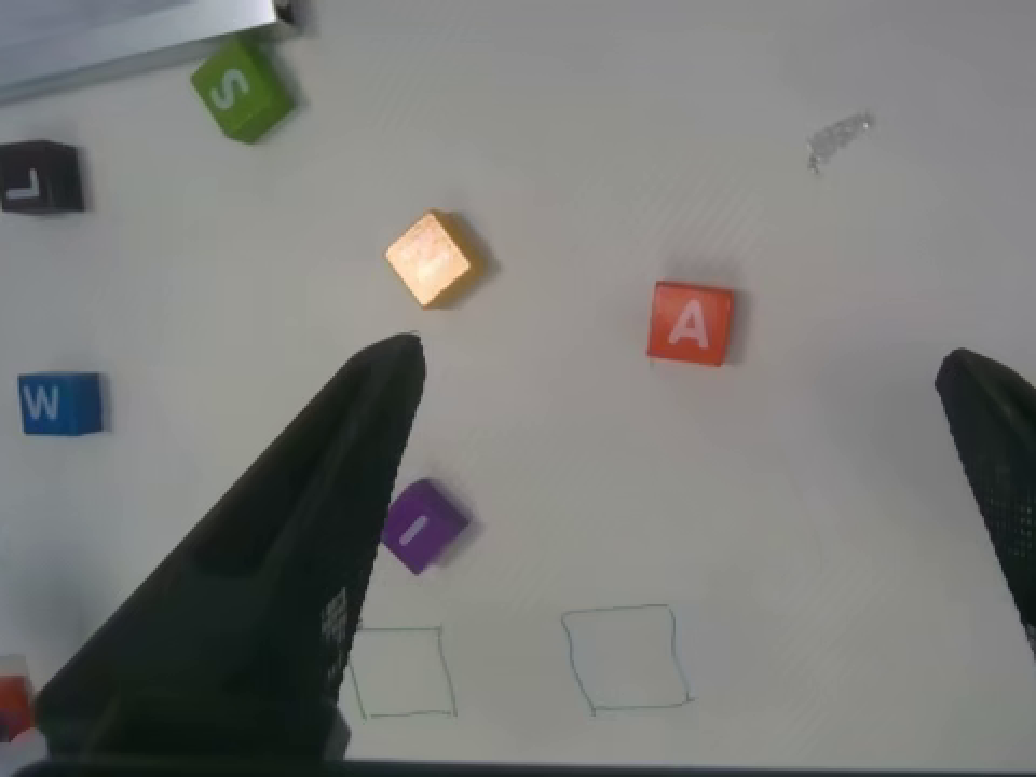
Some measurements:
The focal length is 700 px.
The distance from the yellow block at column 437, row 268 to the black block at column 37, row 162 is 198 mm.
